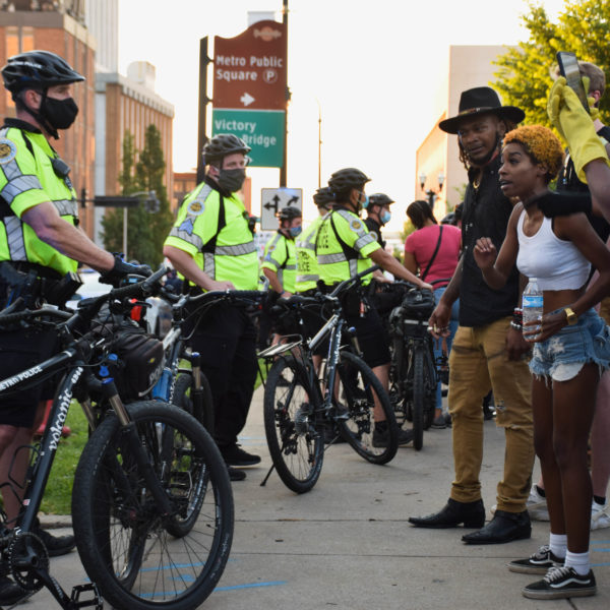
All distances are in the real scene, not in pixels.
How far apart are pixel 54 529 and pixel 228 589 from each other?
1.34 m

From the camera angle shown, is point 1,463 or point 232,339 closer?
point 1,463

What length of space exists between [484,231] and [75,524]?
8.84ft

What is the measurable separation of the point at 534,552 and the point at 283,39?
12.7 m

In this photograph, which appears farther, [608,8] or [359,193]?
[608,8]

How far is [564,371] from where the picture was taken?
4230 mm

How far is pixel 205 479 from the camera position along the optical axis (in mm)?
4215

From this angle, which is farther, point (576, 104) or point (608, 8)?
point (608, 8)

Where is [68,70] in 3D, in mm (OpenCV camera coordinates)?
(-1033, -1024, 4656)

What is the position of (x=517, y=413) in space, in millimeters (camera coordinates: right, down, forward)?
(1049, 533, 5250)

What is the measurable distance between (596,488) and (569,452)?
1321 mm

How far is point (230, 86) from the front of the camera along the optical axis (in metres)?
16.2

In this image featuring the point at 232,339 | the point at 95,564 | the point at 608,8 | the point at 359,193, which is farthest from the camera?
the point at 608,8

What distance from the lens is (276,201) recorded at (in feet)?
65.5

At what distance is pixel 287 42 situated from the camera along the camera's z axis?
16.5m

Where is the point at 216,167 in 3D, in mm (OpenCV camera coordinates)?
(-570, -883, 6828)

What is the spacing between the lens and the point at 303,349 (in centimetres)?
684

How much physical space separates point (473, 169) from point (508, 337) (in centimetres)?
100

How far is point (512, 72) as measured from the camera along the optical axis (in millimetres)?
29203

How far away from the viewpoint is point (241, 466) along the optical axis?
7367 mm

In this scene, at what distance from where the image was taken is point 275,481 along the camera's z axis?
6.93 meters

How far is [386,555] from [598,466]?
124 centimetres

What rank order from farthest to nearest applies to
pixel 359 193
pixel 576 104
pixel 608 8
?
pixel 608 8
pixel 359 193
pixel 576 104
